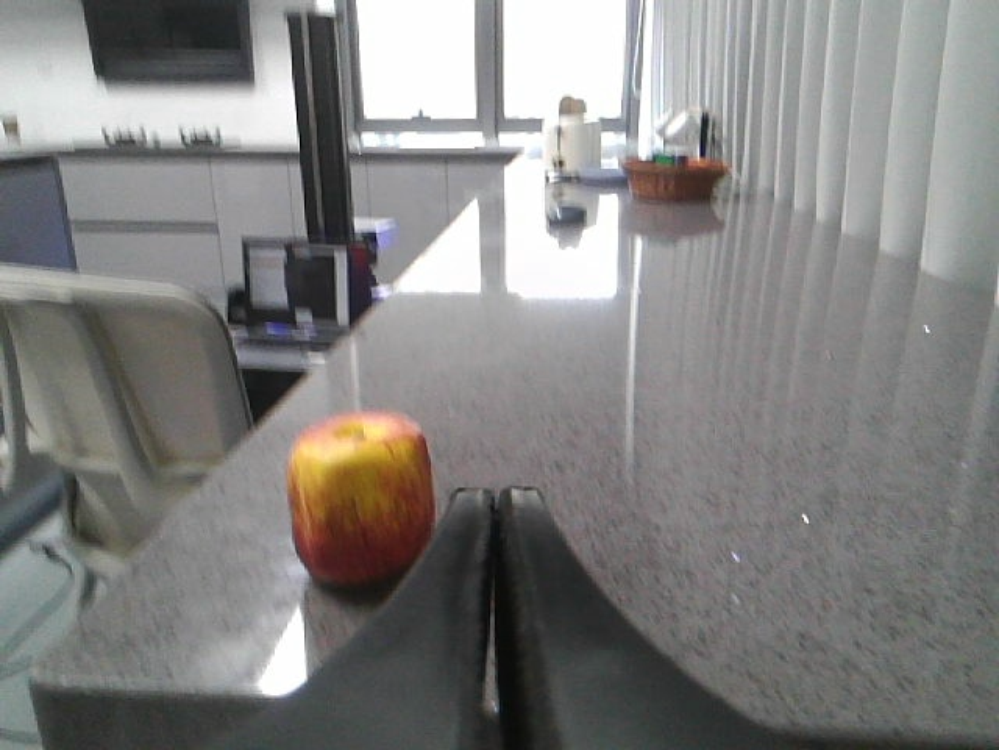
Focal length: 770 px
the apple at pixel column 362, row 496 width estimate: 6.3cm
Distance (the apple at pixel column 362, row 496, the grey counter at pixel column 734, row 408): 32.2cm
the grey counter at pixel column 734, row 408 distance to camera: 55.6cm
